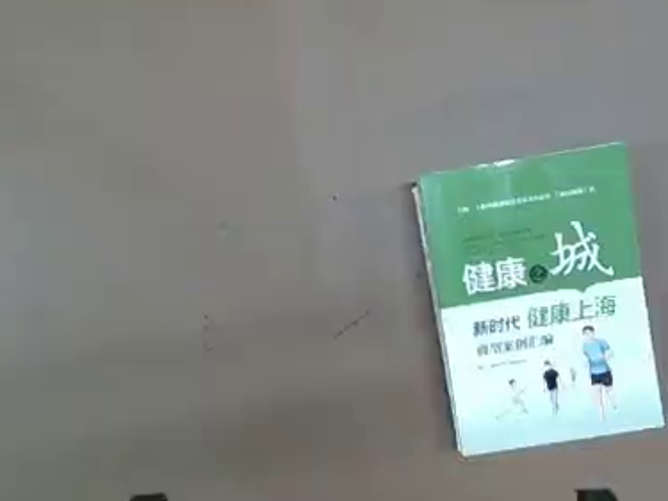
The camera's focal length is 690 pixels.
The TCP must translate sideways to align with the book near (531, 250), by 10.2 cm to the right.
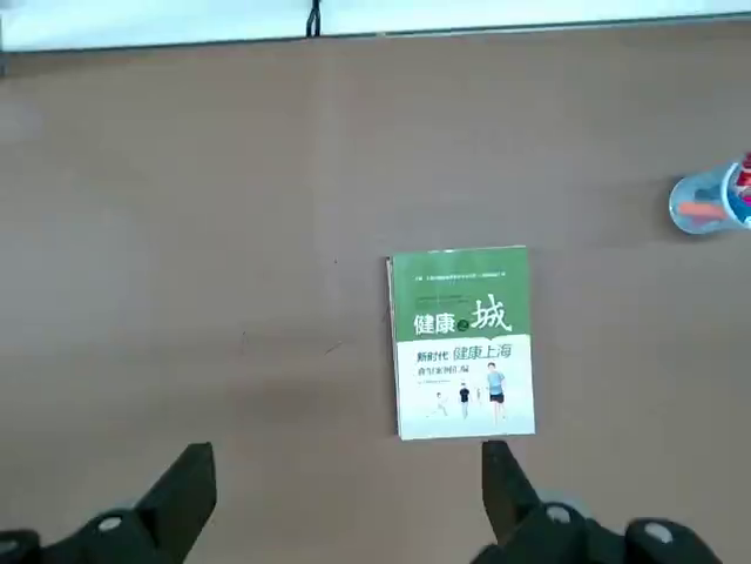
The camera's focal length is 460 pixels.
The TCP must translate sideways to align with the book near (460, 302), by 11.4 cm to the right.
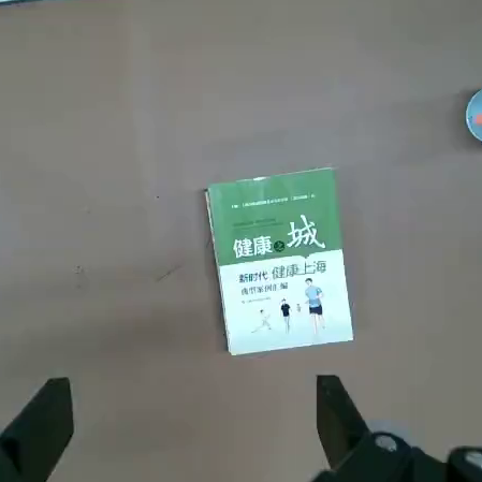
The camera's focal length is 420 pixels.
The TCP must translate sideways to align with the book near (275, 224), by 8.2 cm to the right.
